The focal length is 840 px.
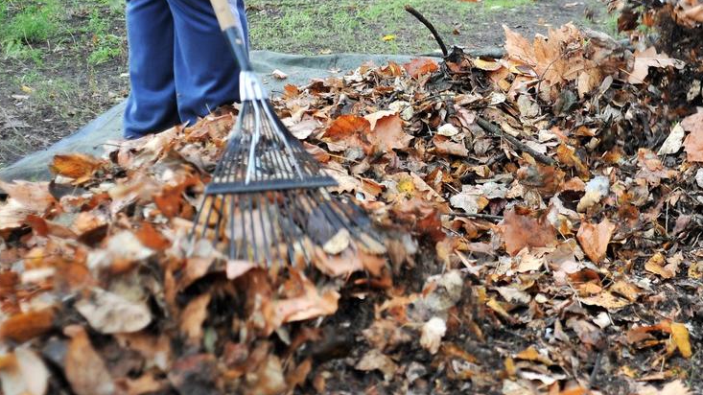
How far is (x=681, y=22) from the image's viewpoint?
2.60 metres

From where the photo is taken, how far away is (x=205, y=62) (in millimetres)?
2456

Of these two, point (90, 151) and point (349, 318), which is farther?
point (90, 151)

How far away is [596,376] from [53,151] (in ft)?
6.19

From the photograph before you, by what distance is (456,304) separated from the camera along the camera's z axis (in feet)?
5.33

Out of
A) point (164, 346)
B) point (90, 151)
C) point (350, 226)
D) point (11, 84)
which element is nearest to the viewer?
point (164, 346)

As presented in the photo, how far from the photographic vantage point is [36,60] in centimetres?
441

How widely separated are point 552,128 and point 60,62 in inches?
111

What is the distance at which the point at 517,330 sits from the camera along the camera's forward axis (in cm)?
176

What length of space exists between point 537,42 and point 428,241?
139 centimetres

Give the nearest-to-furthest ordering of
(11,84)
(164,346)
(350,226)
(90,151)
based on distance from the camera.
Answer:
(164,346)
(350,226)
(90,151)
(11,84)

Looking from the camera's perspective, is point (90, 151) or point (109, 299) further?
point (90, 151)

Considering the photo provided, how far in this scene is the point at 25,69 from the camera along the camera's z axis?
14.2ft

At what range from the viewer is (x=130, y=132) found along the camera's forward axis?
107 inches

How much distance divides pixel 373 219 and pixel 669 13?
1540 millimetres

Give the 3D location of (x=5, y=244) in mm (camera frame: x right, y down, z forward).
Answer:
(-728, 98, 1993)

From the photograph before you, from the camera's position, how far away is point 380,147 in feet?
7.70

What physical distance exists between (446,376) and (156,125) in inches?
56.7

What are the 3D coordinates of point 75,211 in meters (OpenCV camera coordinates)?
(-0.56, 0.03, 1.89)

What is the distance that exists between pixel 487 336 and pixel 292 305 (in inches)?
17.8

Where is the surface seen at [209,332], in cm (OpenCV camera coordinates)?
(-22, 21, 143)

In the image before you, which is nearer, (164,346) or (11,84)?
(164,346)

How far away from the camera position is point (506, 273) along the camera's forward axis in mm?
1928
